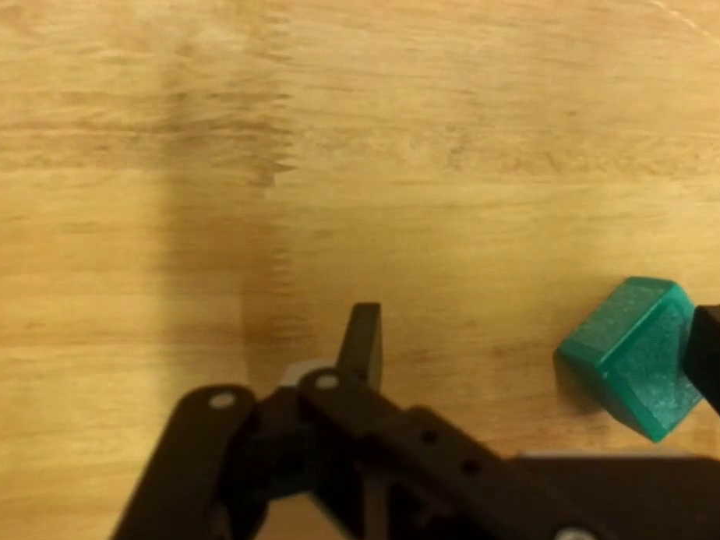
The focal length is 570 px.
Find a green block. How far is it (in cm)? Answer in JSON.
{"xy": [621, 351], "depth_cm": 16.1}
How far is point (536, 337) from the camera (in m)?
0.180
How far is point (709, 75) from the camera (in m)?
0.178
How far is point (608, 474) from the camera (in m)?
0.092
